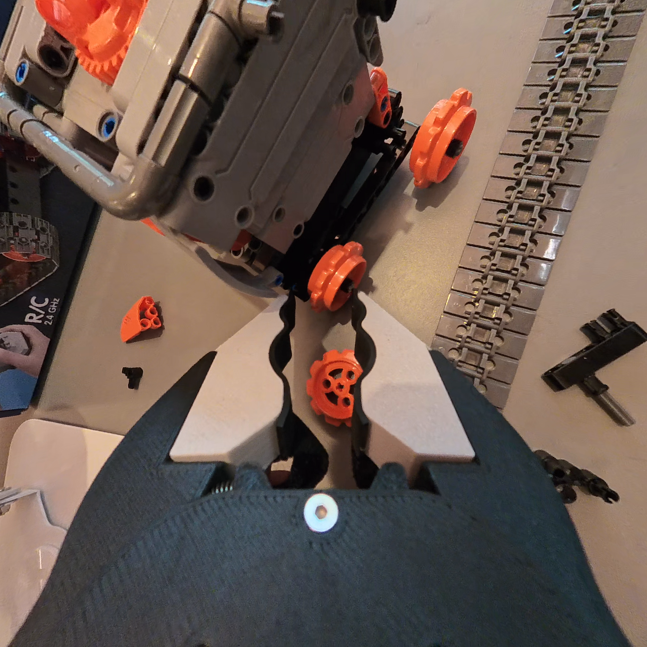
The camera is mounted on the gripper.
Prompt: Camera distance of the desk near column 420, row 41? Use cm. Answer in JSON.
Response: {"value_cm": 16.1}

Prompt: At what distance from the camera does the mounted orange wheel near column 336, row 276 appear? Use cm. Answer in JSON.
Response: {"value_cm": 12.7}

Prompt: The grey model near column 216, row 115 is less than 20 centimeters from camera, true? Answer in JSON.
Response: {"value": true}

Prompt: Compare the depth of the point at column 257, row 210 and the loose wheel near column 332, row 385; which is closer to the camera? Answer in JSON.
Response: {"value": "point at column 257, row 210"}

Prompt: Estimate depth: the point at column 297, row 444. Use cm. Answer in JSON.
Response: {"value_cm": 15.4}

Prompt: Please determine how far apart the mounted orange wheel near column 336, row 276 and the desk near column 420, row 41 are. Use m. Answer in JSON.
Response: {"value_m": 0.158}

